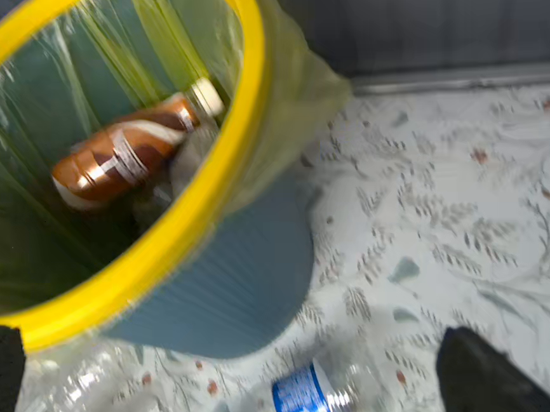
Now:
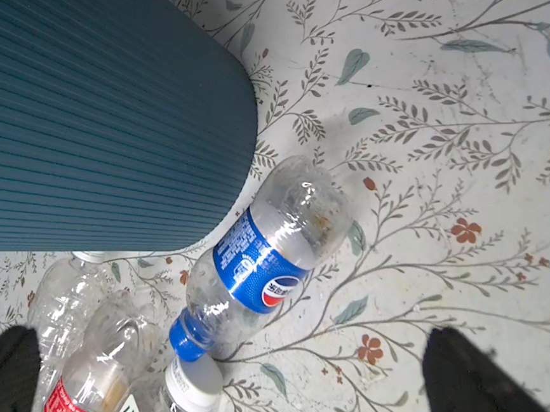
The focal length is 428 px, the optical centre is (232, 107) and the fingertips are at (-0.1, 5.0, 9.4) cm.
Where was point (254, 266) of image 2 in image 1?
out of view
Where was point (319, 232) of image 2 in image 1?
[353, 402]
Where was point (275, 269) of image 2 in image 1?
out of view
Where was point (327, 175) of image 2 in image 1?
[368, 354]
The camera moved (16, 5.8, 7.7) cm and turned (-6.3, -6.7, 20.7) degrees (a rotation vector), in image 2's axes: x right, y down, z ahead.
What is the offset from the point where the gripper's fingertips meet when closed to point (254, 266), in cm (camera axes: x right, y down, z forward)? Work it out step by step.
Match in image 1: out of view, so can't triangulate
Depth: about 26.8 cm
Right of the camera: about 1.3 cm
Down from the camera: about 9.4 cm
Offset = (right, down, depth) - fingertips = (1.3, 9.4, 26.8) - (-0.1, 5.0, 9.4) = (1.4, 4.4, 17.4) cm
If I closed now, would that point be between the fingertips? no
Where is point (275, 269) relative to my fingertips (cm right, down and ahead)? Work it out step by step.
Match in image 1: out of view, so can't triangulate
Depth: about 26.6 cm
Right of the camera: about 2.7 cm
Down from the camera: about 9.5 cm
Offset = (right, down, depth) - fingertips = (2.7, 9.5, 26.6) - (-0.1, 5.0, 9.4) = (2.8, 4.5, 17.2) cm
If I closed now, would that point be between the fingertips? no
